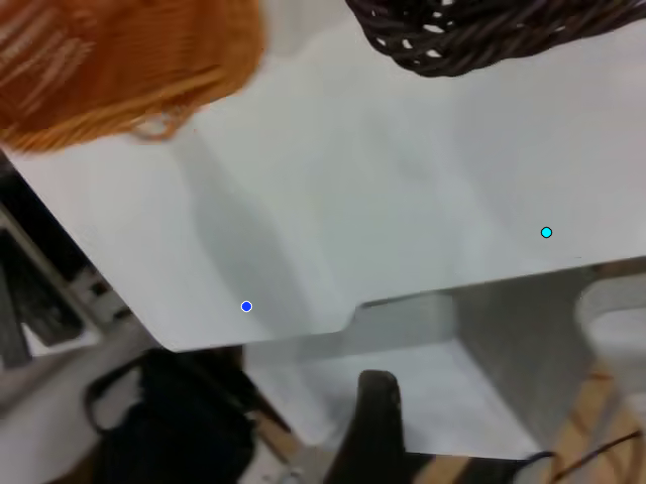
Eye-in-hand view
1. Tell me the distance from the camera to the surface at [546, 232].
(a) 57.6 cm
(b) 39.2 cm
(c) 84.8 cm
(b) 39.2 cm
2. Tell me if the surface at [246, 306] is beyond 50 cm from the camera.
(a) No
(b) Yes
(b) Yes
